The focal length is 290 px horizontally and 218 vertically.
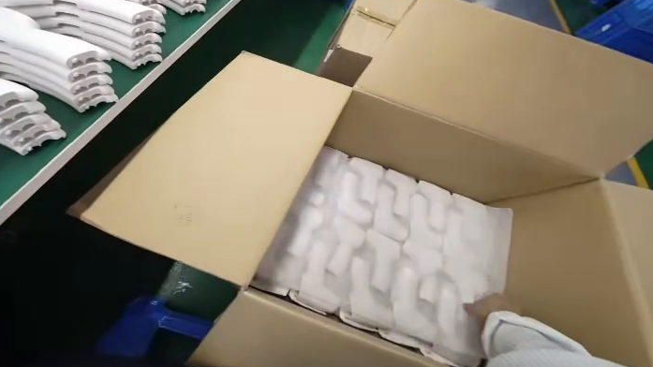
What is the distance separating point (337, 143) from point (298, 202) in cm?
23.5

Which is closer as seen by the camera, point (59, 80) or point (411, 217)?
point (59, 80)

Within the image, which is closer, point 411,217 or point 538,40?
point 538,40

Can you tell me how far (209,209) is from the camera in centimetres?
34.3

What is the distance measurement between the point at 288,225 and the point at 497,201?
532 mm

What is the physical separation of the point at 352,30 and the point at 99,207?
2.088ft

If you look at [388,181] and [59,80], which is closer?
[59,80]

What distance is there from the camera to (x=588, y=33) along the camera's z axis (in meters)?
2.478

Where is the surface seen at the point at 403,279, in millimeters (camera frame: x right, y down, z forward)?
(147, 253, 700)

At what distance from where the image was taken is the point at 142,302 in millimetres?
822

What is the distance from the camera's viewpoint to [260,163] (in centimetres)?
37.2

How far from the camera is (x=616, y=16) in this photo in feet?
7.891

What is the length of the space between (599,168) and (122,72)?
32.02 inches

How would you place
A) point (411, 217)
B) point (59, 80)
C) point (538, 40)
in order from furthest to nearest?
1. point (411, 217)
2. point (538, 40)
3. point (59, 80)

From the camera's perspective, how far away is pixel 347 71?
1.842 feet

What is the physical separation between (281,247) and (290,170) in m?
0.308

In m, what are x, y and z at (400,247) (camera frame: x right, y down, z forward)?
(0.153, 0.179, 0.728)

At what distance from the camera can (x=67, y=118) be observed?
22.5 cm

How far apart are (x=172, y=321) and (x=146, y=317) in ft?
0.202

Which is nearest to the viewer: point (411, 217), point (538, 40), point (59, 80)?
point (59, 80)

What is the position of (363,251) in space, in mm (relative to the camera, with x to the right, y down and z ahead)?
(72, 183, 692)

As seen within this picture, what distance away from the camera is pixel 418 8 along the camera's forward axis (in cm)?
44.8

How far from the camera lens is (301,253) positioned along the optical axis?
0.634 m
